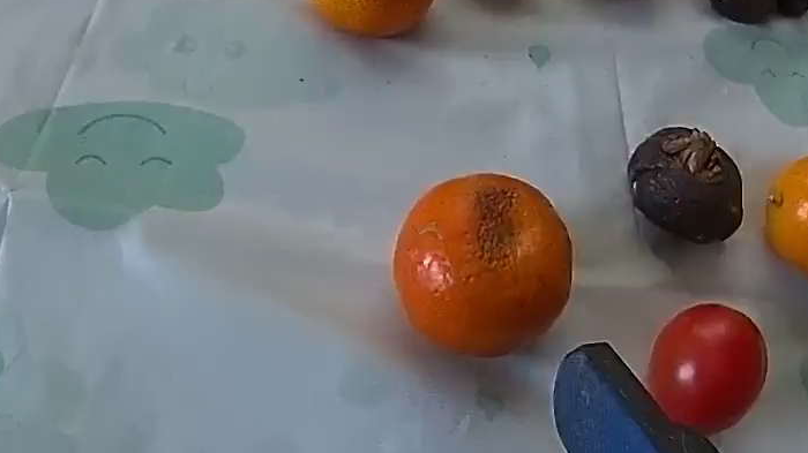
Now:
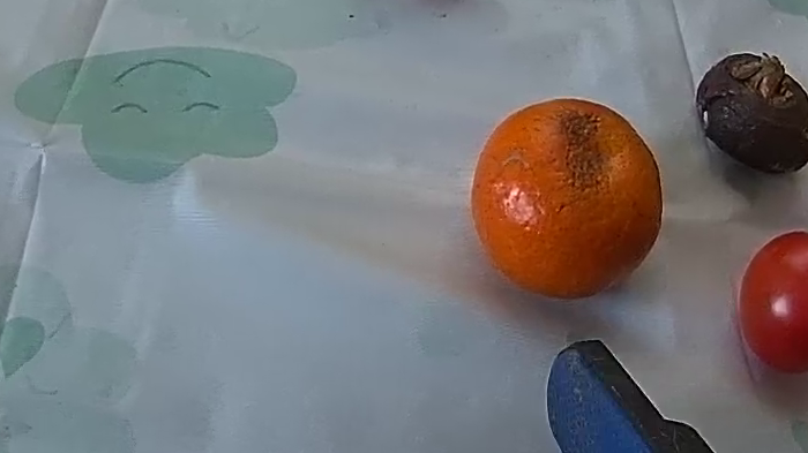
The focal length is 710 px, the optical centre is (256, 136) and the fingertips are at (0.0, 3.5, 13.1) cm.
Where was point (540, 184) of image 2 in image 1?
[451, 255]
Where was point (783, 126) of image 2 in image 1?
[707, 200]
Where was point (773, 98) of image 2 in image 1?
[700, 173]
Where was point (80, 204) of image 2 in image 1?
[41, 246]
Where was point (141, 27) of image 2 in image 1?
[107, 81]
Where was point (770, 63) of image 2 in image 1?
[700, 139]
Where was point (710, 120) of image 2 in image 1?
[638, 191]
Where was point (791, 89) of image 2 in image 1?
[720, 164]
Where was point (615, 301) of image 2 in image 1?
[528, 360]
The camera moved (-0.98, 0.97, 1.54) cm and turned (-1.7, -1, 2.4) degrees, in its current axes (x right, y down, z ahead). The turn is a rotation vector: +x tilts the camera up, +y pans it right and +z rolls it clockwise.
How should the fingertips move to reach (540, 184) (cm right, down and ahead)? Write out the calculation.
Same point in image 1: (451, 255)
Lens distortion: too large to triangulate
Depth by eye ≈ 12.7 cm
Right of the camera ≈ 5.4 cm
Down from the camera ≈ 0.9 cm
From the fingertips = (right, down, depth) - fingertips = (5.4, 0.9, 12.7) - (0.0, 3.5, 13.1) = (5.4, -2.6, -0.4) cm
Would the fingertips close on that exact spot? no
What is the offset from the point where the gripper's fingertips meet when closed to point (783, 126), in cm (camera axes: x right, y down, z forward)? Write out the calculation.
Same point in image 1: (707, 200)
Lens distortion: too large to triangulate
Depth by eye ≈ 14.4 cm
Right of the camera ≈ 13.3 cm
Down from the camera ≈ -0.3 cm
From the fingertips = (right, down, depth) - fingertips = (13.3, -0.3, 14.4) - (0.0, 3.5, 13.1) = (13.3, -3.8, 1.3) cm
Would the fingertips close on that exact spot? no
